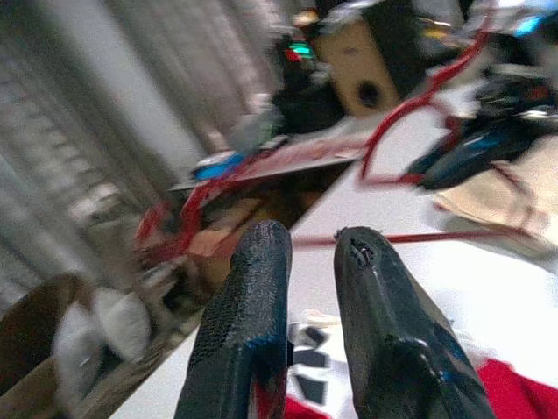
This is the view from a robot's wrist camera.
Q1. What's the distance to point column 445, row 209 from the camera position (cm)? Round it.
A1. Point column 445, row 209 sits about 62 centimeters away.

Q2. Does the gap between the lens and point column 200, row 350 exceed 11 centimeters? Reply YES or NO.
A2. NO.

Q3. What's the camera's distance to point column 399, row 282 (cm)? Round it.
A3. It's about 7 centimeters away.

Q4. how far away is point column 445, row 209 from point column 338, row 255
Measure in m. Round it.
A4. Around 0.60 meters, point to point.

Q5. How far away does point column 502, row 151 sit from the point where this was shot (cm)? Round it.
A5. 27 centimeters from the camera.

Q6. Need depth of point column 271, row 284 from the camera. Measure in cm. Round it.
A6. The depth is 7 centimeters.

